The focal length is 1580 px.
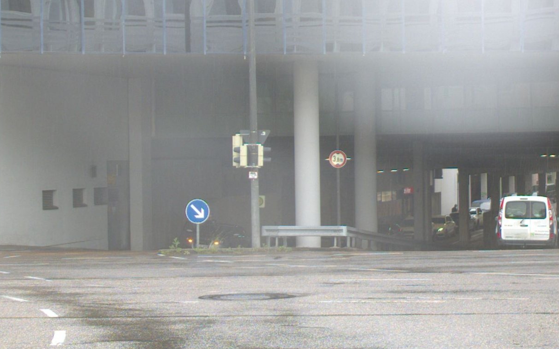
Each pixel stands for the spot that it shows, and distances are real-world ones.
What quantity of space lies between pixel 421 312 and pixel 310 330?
84.9 inches

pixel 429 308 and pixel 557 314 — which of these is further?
pixel 429 308

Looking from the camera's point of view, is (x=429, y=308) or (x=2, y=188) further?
(x=2, y=188)

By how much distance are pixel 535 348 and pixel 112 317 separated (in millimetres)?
5490

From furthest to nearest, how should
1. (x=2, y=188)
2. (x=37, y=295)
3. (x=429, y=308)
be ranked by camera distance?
1. (x=2, y=188)
2. (x=37, y=295)
3. (x=429, y=308)

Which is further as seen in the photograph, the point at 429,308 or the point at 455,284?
the point at 455,284

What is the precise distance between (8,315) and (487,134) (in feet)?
167

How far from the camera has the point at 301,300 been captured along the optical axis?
1898 centimetres

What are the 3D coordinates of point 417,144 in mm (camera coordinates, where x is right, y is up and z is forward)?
(5991, 1285, 68610)

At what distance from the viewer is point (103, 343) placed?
14.2 meters

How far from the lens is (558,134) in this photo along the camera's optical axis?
65860 millimetres

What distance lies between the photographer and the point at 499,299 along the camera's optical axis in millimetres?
18886

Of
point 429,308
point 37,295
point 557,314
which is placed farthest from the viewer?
point 37,295

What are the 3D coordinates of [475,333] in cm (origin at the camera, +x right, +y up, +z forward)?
(178, -144, 1435)

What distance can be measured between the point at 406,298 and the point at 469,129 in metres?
38.4

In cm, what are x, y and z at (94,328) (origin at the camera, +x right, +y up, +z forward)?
(-184, -152, 1560)

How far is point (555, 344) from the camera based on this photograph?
13488mm

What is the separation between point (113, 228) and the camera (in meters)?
57.2

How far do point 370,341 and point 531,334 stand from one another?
1510 millimetres

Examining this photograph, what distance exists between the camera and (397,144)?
68866 mm

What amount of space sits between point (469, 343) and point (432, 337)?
0.49 metres

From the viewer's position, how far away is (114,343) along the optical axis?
14.2m

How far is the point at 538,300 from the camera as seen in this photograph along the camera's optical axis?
18.6 m
